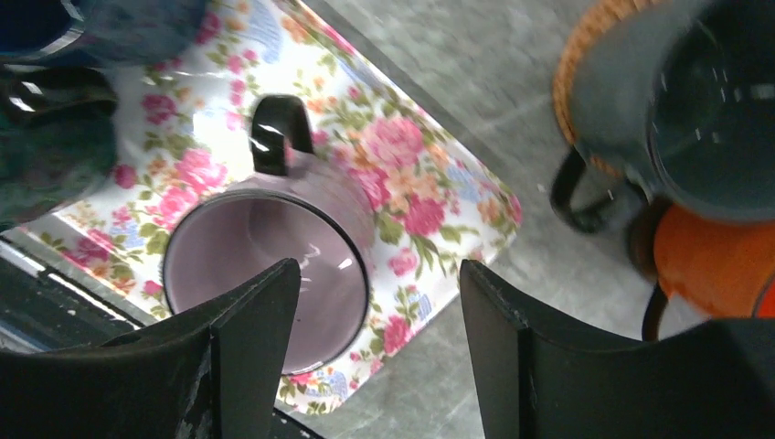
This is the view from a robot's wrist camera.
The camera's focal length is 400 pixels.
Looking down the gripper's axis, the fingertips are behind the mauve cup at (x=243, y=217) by six centimetres.
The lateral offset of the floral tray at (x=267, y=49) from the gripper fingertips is seven centimetres left.
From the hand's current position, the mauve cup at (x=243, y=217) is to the left.
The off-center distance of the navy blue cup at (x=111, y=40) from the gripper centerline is eleven centimetres left.
